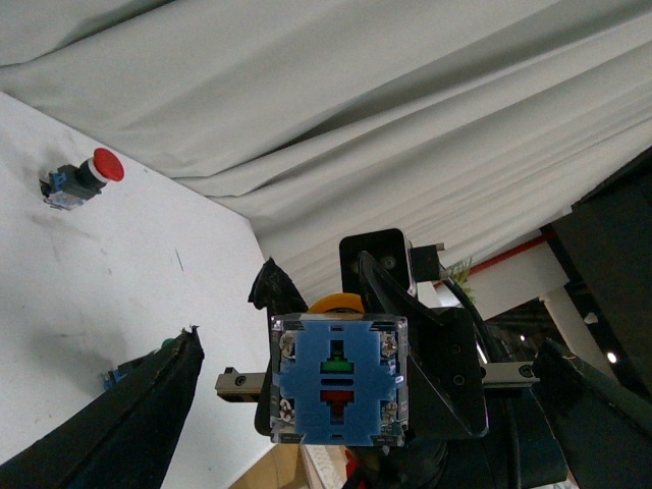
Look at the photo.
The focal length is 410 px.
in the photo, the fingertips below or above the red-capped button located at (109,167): below
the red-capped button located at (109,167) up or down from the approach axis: down
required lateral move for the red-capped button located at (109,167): left
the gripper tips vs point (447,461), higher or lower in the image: higher
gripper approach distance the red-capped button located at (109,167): 12.8 inches
